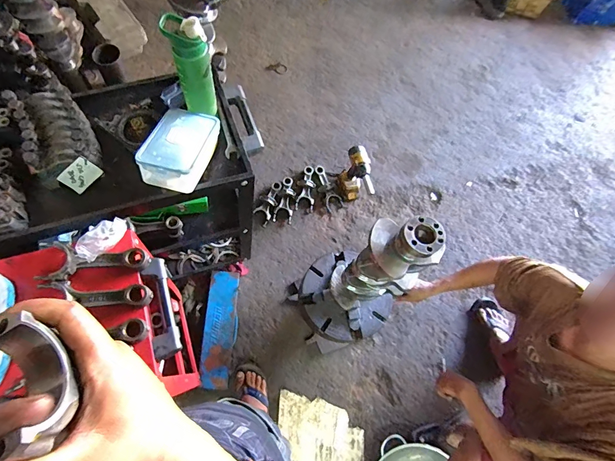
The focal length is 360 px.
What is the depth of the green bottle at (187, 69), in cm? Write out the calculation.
Edges: (176, 14), (211, 115)
Physical span ≈ 22.2 cm
Span in the image = √((211 − 176)² + (115 − 14)²) = 107 px
Distance from the camera = focal length × physical span ÷ span in the image = 360 × 22.2 ÷ 107 = 74.7 cm
